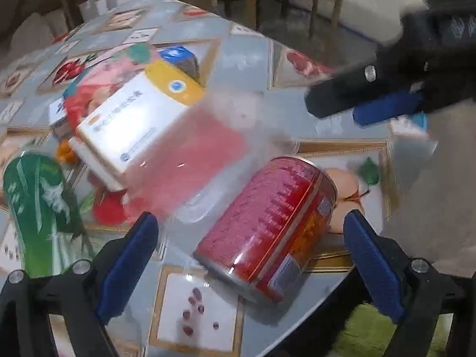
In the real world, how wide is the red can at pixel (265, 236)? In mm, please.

The breadth of the red can at pixel (265, 236) is about 57 mm.

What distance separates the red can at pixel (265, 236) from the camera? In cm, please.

The estimated depth of the red can at pixel (265, 236) from the camera is 13.4 cm.

